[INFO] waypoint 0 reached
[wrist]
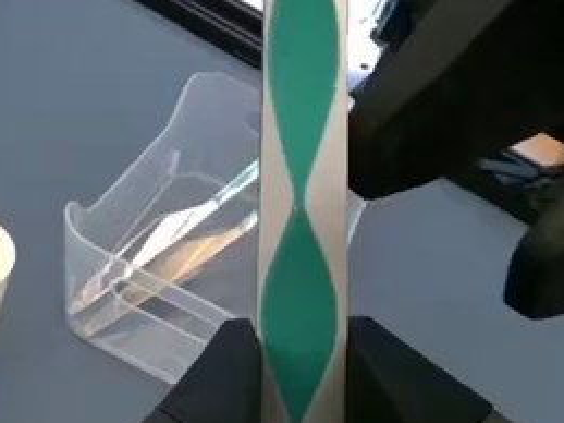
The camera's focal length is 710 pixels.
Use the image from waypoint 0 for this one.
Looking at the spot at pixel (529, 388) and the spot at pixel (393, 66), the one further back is the spot at pixel (529, 388).
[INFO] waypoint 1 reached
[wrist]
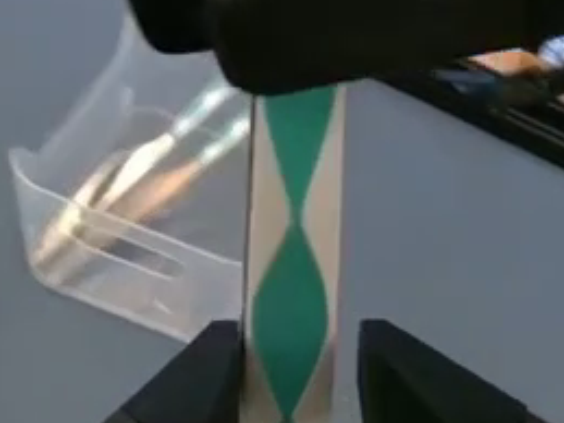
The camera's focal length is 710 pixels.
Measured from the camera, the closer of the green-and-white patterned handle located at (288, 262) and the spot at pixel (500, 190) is the green-and-white patterned handle located at (288, 262).
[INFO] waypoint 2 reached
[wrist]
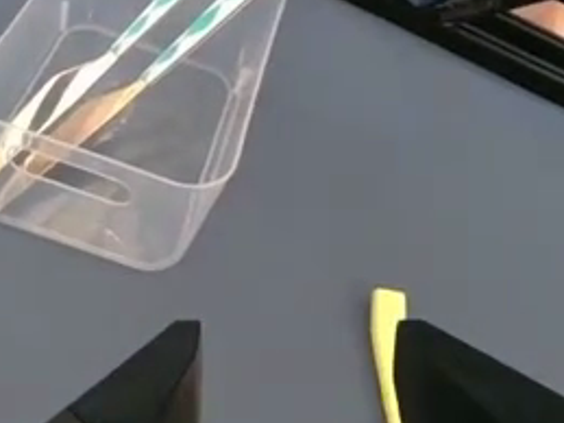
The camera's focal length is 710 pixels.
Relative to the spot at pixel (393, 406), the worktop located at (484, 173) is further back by 151 mm.
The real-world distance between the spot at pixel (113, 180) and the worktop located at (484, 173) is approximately 297 mm.
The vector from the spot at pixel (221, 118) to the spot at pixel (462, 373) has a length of 382 mm.
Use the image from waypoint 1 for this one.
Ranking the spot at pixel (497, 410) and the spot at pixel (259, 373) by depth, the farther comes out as the spot at pixel (259, 373).
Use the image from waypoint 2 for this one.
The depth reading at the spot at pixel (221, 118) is 455 mm.
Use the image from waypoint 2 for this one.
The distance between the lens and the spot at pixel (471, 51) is 594 mm.
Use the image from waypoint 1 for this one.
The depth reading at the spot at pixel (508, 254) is 509 mm.
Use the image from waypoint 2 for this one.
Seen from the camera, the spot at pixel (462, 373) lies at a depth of 87 mm.
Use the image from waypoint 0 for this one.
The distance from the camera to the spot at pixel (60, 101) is 532 mm.
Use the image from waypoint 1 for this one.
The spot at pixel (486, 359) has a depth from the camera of 436 mm.
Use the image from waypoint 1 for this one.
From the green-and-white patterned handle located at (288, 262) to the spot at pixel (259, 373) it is 16 mm.
